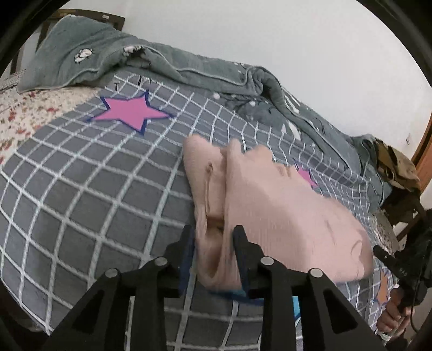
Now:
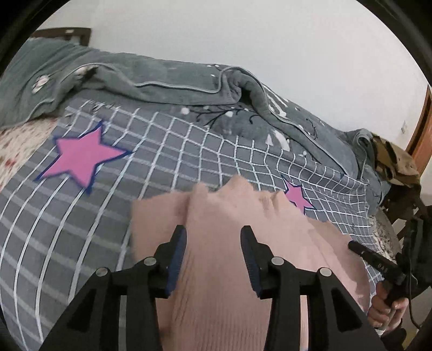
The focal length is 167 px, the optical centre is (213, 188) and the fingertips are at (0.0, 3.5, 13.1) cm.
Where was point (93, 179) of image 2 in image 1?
[144, 127]
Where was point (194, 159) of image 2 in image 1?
[223, 132]
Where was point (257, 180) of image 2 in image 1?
[273, 156]
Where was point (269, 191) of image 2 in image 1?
[283, 164]
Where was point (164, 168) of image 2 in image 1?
[202, 132]
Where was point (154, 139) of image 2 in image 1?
[191, 113]
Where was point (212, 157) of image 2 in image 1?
[237, 134]
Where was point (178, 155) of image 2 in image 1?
[211, 127]
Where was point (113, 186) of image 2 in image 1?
[163, 134]
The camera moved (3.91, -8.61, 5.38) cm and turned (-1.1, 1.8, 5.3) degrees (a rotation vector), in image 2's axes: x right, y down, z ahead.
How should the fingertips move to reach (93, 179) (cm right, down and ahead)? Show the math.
Same point in image 1: (144, 127)
Lens distortion: too large to triangulate
Depth by eye ≈ 19.7 cm
Right of the camera ≈ -17.5 cm
Down from the camera ≈ -1.3 cm
From the fingertips = (right, down, depth) − fingertips = (-17.5, -1.3, 19.7) − (0.0, 3.5, 13.1) = (-17.5, -4.8, 6.6) cm
Between the fingers? no
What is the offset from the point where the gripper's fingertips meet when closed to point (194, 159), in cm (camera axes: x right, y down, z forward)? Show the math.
Same point in image 1: (223, 132)
Lens distortion: too large to triangulate
Depth by eye ≈ 33.1 cm
Right of the camera = (x − centre x) × depth / focal length = (194 − 213) × 33.1 / 167 = -3.8 cm
Down from the camera = (y − centre y) × depth / focal length = (159 − 188) × 33.1 / 167 = -5.7 cm
From the fingertips = (right, down, depth) − fingertips = (-3.8, -5.7, 33.1) − (0.0, 3.5, 13.1) = (-3.8, -9.2, 20.0) cm
Between the fingers? no
